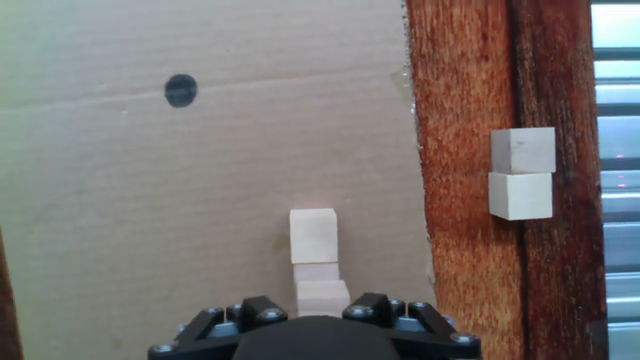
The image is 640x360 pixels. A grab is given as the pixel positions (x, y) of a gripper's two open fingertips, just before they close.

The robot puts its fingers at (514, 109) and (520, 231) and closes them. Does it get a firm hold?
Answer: Yes

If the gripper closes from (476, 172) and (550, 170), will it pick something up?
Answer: Yes

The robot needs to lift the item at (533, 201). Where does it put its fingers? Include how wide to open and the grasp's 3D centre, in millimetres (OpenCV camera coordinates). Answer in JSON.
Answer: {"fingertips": [[461, 166], [563, 180]], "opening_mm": 75, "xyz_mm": [135, -1, 322]}

